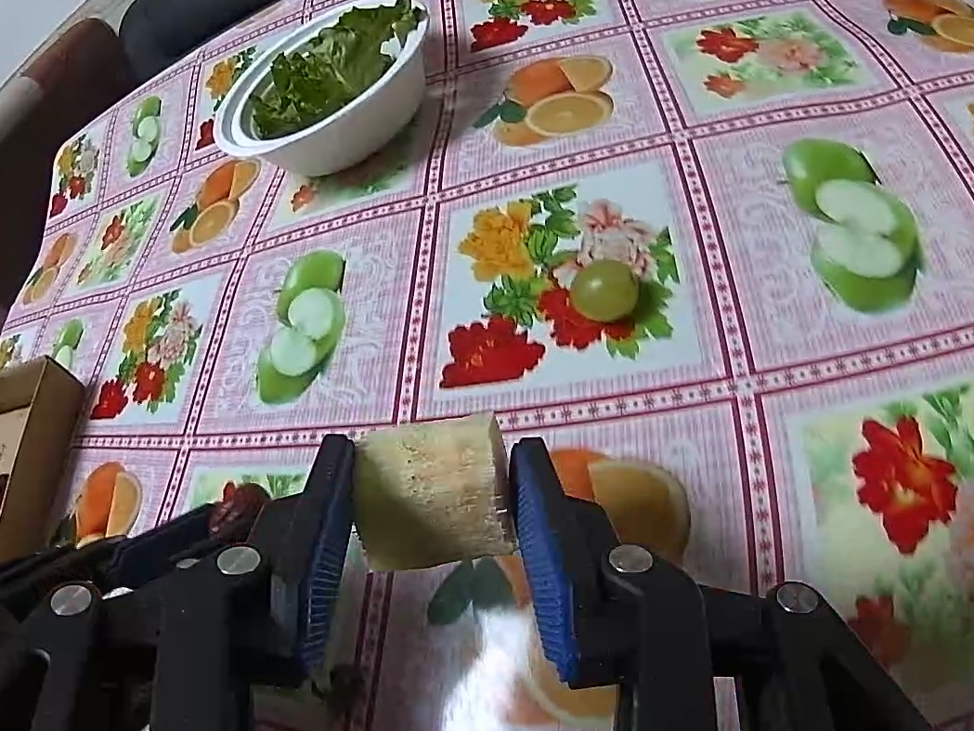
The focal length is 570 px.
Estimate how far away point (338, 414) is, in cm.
22.8
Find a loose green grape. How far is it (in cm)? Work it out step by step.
Position in the image: (603, 291)
Opposite edges: (570, 291), (639, 291)
Apparent size = 639 − 570 = 69 px
True size ≈ 2.4 cm
Depth = focal length × true size / apparent size = 570 × 2.4 / 69 = 19.8 cm
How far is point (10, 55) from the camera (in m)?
1.62
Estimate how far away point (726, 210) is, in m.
0.20
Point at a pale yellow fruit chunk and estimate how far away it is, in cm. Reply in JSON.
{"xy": [429, 491], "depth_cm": 11.0}
